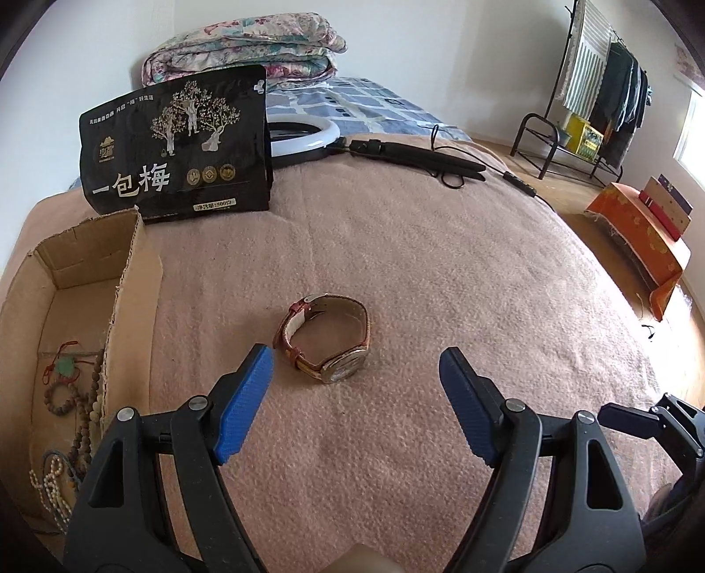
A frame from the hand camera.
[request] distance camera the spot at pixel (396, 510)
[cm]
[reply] 10.9 centimetres
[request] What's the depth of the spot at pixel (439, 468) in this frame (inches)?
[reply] 5.0 inches
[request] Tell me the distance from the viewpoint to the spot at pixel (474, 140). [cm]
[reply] 160.6 centimetres
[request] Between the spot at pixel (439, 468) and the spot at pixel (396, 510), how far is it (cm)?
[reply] 3.6 centimetres
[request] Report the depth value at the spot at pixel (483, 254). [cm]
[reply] 25.7 centimetres
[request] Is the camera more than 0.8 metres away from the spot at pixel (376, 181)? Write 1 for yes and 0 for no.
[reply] 0
